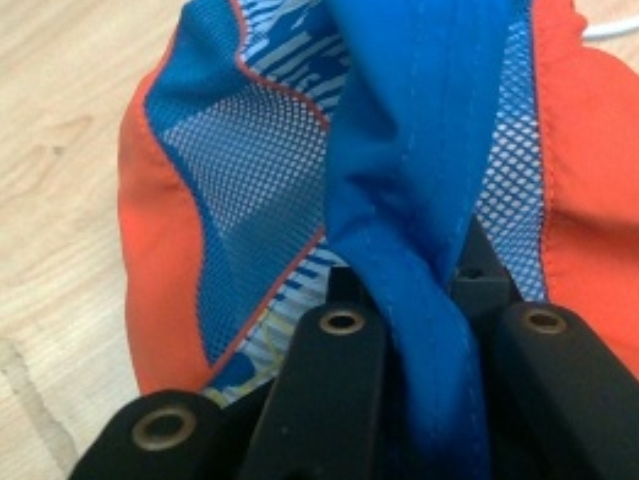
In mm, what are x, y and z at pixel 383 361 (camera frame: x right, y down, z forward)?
(8, 15, 68)

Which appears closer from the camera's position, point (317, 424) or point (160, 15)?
point (317, 424)

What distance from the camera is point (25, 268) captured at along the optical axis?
23.6 centimetres

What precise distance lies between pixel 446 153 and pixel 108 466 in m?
0.065

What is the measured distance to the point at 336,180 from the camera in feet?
0.288

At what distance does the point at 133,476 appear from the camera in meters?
0.055

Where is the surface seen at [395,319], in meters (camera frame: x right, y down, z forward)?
(0.011, 0.012, 0.078)

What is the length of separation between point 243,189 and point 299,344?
0.069 m

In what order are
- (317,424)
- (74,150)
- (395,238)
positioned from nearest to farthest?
(317,424) → (395,238) → (74,150)

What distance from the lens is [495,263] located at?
0.293ft

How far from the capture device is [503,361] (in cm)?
7.1

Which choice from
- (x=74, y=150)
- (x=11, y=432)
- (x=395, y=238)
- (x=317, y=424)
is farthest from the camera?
(x=74, y=150)

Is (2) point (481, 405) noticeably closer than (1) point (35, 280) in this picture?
Yes

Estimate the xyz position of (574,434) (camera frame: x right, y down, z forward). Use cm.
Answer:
(2.6, 2.0, 5.3)

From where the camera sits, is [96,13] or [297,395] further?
[96,13]

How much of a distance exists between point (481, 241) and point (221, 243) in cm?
6.7

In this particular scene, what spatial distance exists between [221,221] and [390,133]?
0.063 meters

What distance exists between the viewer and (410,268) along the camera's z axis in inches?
3.29

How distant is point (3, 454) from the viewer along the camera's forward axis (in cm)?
21.1

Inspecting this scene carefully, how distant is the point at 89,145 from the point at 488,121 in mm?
211

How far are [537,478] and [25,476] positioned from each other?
0.205m

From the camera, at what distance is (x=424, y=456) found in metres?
0.073

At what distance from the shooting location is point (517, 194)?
119 mm
